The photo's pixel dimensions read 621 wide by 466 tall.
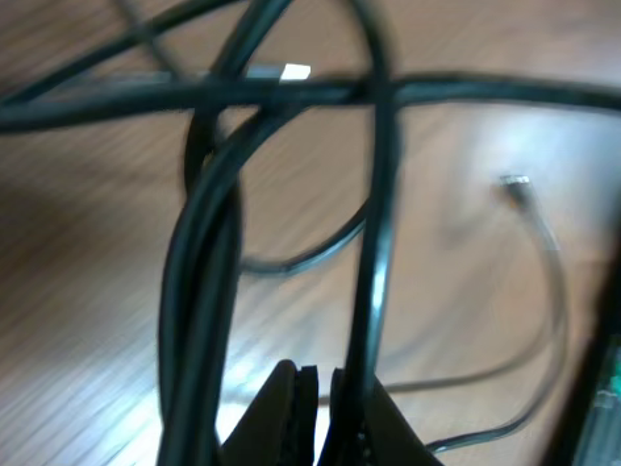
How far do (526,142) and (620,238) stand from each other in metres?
0.15

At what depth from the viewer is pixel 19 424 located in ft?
0.47

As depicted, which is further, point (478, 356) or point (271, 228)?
point (478, 356)

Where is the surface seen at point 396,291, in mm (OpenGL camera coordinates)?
(48, -32, -234)

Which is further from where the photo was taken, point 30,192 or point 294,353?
point 294,353

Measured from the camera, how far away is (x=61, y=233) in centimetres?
15.7

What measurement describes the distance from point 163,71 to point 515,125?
25.1 centimetres

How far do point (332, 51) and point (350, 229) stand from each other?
0.319ft

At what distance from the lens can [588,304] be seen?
1.097ft

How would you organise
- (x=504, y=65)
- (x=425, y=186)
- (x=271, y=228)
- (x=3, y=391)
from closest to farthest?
(x=3, y=391)
(x=271, y=228)
(x=425, y=186)
(x=504, y=65)

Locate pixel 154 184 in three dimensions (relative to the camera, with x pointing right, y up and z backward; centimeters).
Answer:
(-6.3, 2.0, -17.6)

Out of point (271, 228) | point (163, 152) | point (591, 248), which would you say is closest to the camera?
point (163, 152)

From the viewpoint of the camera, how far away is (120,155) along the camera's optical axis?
170 mm

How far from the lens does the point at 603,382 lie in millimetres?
299

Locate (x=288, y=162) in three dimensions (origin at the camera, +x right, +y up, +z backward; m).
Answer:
(-0.010, 0.034, -0.209)

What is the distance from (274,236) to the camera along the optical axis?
0.657 ft

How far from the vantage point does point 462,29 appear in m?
0.29

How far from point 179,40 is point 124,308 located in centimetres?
11.7

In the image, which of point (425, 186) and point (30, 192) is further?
point (425, 186)

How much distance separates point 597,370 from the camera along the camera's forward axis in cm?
30.6

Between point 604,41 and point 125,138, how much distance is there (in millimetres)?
463

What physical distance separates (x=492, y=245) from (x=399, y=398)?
0.402 feet

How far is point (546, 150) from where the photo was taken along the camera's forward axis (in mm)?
331
